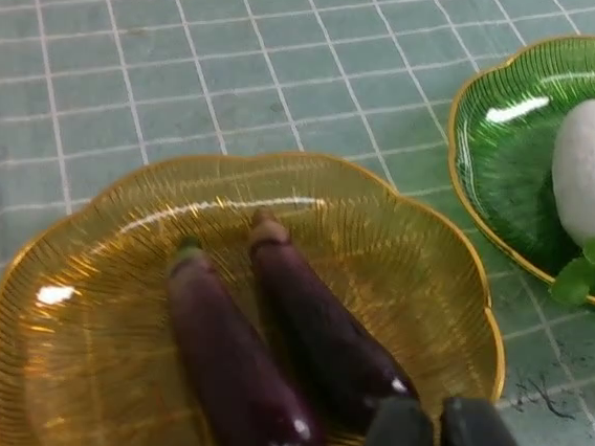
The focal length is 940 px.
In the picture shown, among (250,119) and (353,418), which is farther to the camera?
(250,119)

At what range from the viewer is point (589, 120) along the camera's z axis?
1.840 feet

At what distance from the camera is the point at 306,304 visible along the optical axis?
48.0 cm

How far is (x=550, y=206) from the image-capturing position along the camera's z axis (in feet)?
1.90

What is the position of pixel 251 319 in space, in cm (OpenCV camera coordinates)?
(-2.4, 5.1, 50.5)

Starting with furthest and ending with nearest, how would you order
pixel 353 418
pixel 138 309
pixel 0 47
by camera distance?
pixel 0 47
pixel 138 309
pixel 353 418

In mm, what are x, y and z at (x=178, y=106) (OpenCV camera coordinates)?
(-76, -76, 633)

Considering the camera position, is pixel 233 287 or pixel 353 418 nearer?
pixel 353 418

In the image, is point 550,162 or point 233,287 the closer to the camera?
point 233,287

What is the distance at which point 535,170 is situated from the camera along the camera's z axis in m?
0.60

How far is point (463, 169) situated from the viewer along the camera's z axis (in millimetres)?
563

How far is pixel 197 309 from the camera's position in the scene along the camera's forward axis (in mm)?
480

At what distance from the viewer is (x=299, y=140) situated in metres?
0.61

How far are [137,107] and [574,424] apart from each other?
34.2 cm

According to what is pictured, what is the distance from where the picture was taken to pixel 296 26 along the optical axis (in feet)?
2.28

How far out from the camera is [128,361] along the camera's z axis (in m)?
0.50

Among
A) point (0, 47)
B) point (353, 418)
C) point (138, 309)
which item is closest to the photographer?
point (353, 418)

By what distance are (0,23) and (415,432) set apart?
64.2cm

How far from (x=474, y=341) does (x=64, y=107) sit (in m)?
0.31

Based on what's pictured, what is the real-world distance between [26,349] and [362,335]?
164mm

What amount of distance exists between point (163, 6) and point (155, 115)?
0.380 feet

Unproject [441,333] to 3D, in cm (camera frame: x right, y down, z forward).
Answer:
(7.7, 6.0, 50.3)

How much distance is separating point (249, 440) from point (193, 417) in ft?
0.19
